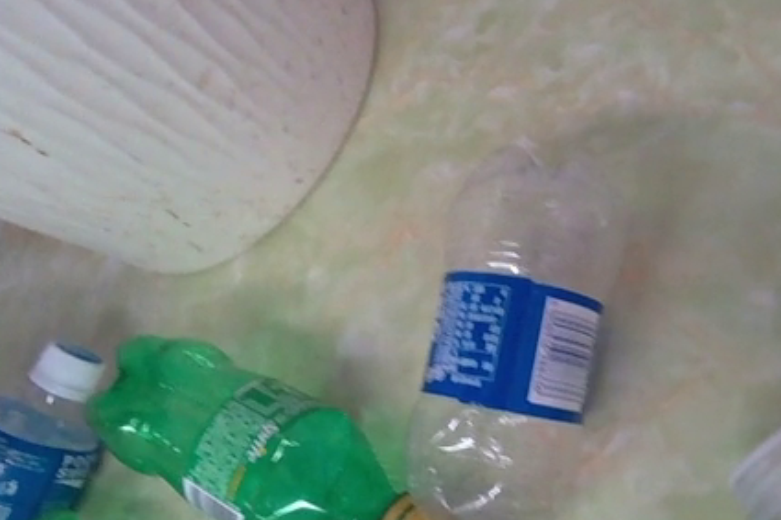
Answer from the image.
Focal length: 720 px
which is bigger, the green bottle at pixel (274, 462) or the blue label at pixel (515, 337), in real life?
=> The green bottle
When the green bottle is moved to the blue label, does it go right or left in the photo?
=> Right
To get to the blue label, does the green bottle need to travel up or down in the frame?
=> Up
